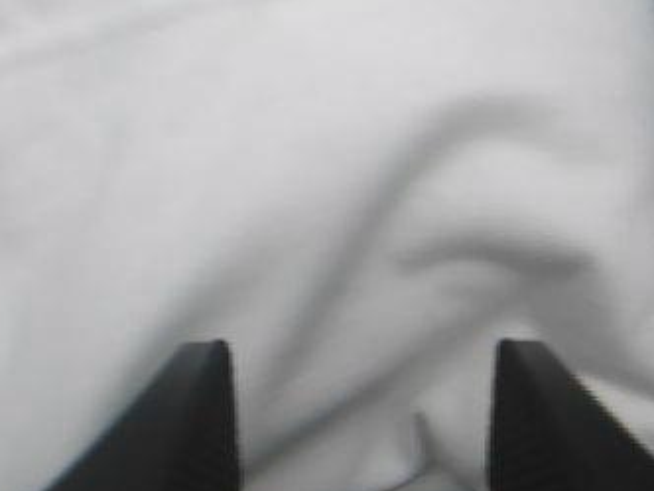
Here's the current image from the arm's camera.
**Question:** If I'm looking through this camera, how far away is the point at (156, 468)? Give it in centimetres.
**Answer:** 9.0 cm

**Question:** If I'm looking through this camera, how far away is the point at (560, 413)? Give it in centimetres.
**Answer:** 9.9 cm

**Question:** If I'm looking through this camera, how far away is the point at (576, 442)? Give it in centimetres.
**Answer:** 9.3 cm

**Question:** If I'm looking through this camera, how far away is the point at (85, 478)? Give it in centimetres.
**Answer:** 8.9 cm

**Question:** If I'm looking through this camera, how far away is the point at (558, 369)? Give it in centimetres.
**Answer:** 11.0 cm

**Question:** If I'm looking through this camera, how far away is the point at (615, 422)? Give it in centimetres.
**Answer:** 9.8 cm

